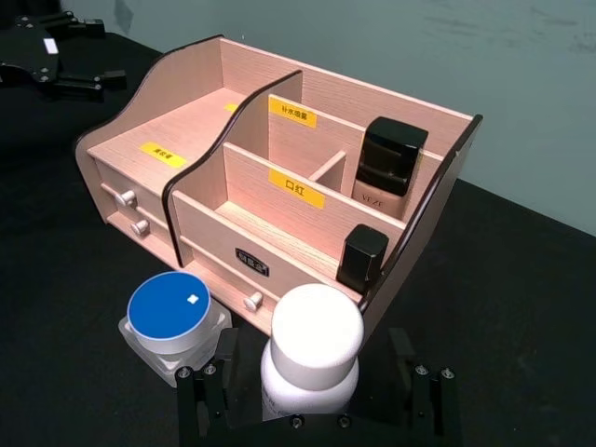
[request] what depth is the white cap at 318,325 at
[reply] 0.137 m
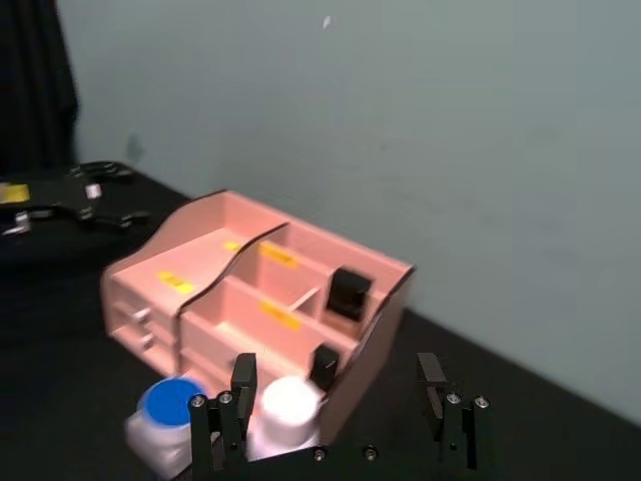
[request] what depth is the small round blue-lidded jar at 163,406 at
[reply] 0.326 m
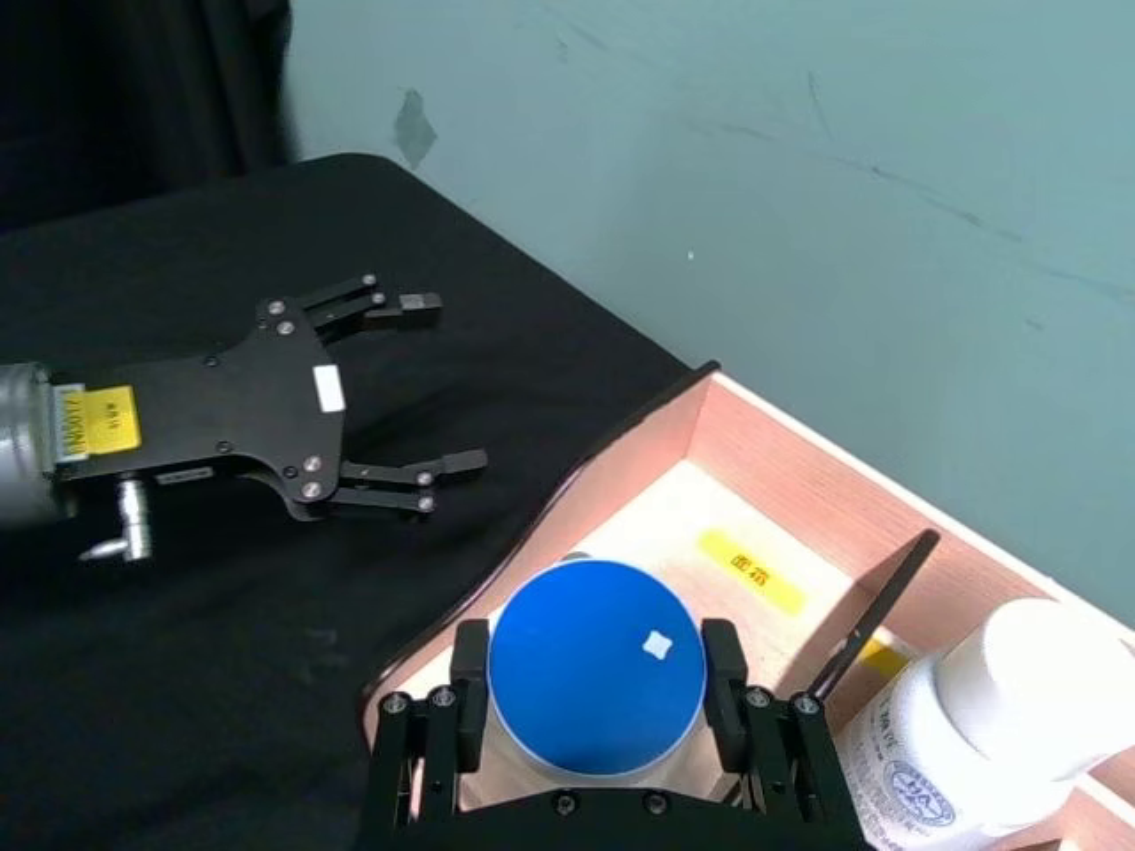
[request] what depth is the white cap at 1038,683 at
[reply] 0.155 m
